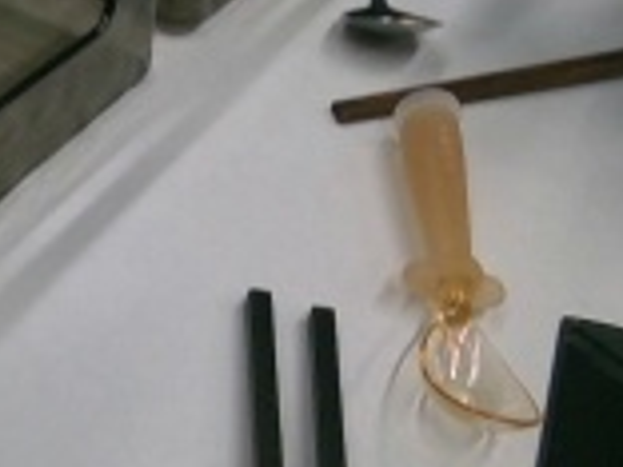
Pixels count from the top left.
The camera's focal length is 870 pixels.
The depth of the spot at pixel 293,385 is 20.8 centimeters.
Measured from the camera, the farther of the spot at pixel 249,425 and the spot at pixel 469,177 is the spot at pixel 469,177.
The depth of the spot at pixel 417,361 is 22.2 centimeters.
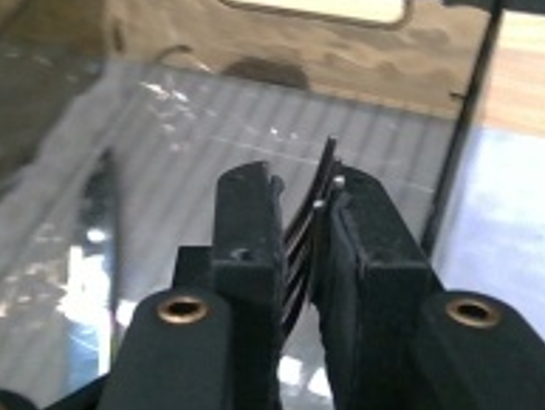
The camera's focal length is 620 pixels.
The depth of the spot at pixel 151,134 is 26.0 centimeters.
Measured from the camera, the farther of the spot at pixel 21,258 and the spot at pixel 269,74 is the spot at pixel 269,74.
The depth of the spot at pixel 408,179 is 23.3 centimeters.
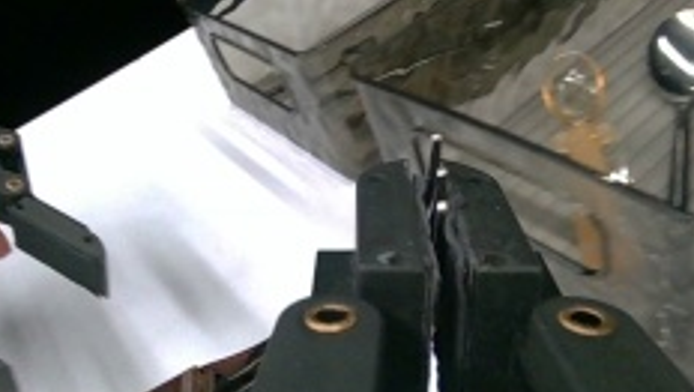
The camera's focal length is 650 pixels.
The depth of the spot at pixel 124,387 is 27.7 centimeters.
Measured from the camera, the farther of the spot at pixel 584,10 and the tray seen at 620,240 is the spot at pixel 584,10.
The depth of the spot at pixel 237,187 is 35.8 centimeters.
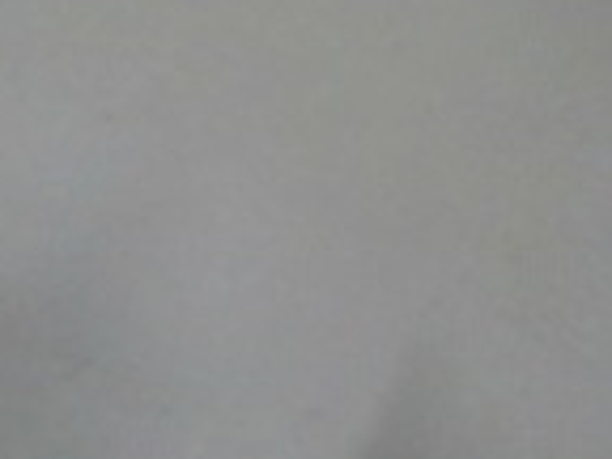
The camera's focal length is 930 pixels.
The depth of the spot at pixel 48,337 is 14.4 centimeters.
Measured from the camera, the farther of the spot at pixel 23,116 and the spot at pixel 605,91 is the spot at pixel 605,91.
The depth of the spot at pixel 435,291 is 17.4 centimeters.
